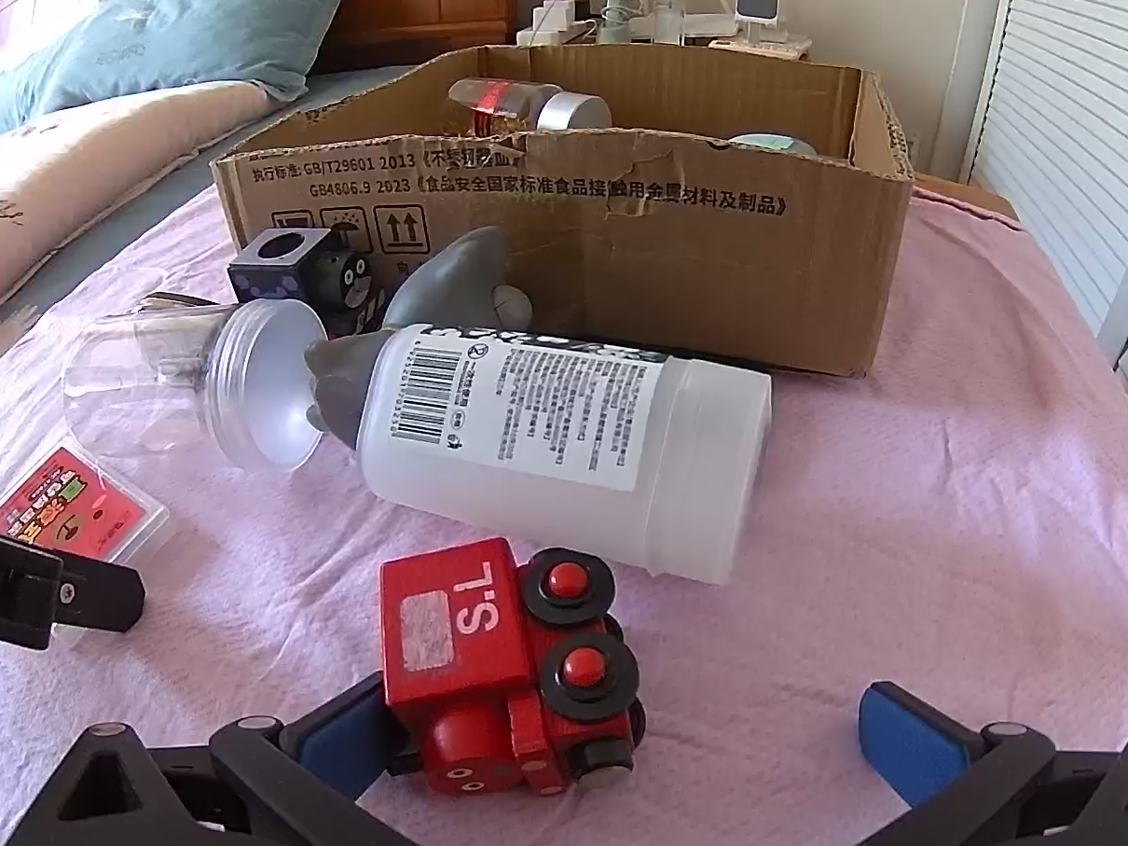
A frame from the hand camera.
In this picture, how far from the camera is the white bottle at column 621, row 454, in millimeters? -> about 129 mm
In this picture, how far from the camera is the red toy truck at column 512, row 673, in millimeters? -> about 124 mm
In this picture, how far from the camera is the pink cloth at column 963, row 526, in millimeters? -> about 188 mm
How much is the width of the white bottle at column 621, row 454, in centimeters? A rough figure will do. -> about 4 cm
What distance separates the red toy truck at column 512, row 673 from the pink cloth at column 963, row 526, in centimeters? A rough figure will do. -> about 14 cm
